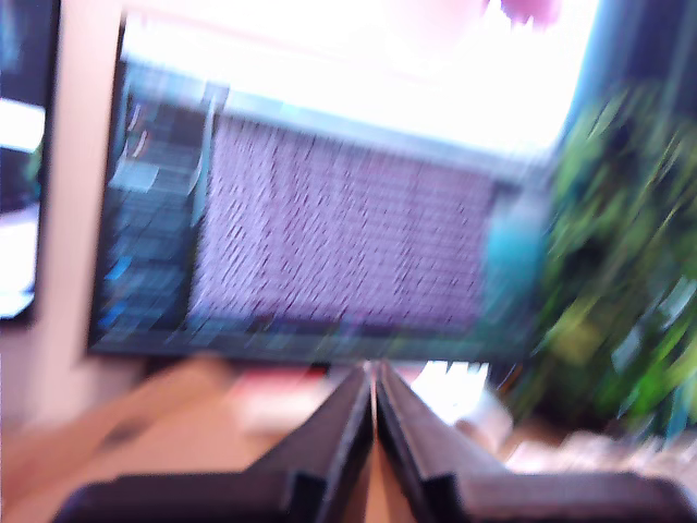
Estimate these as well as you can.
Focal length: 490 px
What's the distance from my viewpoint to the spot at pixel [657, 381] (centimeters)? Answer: 73.7 cm.
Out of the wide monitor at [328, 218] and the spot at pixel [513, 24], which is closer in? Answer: The wide monitor at [328, 218].
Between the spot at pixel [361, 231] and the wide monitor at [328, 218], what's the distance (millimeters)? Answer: 42 mm.
